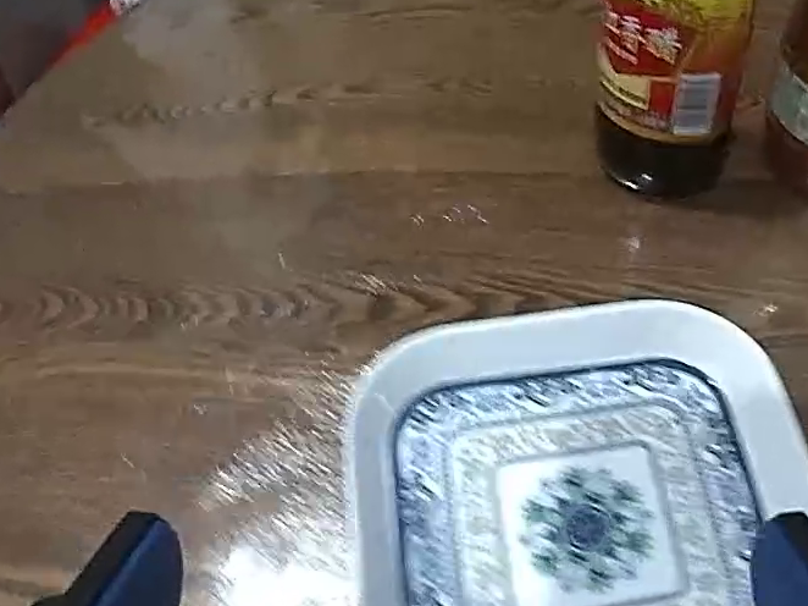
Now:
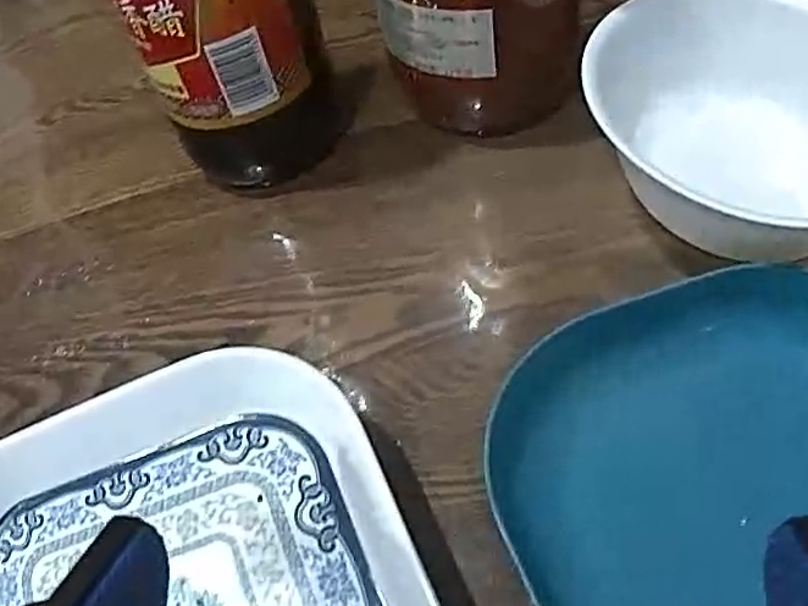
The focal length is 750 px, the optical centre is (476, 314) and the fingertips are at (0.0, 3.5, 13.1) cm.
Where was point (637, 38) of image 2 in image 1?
out of view
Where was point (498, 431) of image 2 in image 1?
out of view
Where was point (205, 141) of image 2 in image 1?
[625, 145]
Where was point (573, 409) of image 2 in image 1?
out of view
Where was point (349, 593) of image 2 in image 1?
[740, 500]
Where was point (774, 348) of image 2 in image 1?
out of view
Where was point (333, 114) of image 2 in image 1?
[721, 157]
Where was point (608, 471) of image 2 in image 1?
out of view
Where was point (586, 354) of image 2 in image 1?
out of view
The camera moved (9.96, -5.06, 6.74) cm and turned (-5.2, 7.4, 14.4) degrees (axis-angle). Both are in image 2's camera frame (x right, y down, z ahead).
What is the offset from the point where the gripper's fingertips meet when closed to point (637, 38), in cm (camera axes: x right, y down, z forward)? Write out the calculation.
Same point in image 1: out of view, so can't triangulate
Depth ≈ 24.3 cm
Right of the camera ≈ 5.6 cm
Down from the camera ≈ -9.5 cm
Offset = (right, down, depth) - fingertips = (5.6, -9.5, 24.3) - (0.0, 3.5, 13.1) = (5.6, -13.0, 11.2) cm
If I closed now, would that point be between the fingertips? no
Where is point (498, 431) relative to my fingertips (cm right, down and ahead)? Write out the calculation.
Same point in image 1: out of view, so can't triangulate
Depth ≈ 19.1 cm
Right of the camera = (x - centre x) × depth / focal length = (498 - 476) × 19.1 / 750 = 0.6 cm
Down from the camera = (y - centre y) × depth / focal length = (431 - 314) × 19.1 / 750 = 3.0 cm
Offset = (right, down, depth) - fingertips = (0.6, 3.0, 19.1) - (0.0, 3.5, 13.1) = (0.6, -0.5, 6.0) cm
If I closed now, would that point be between the fingertips? no
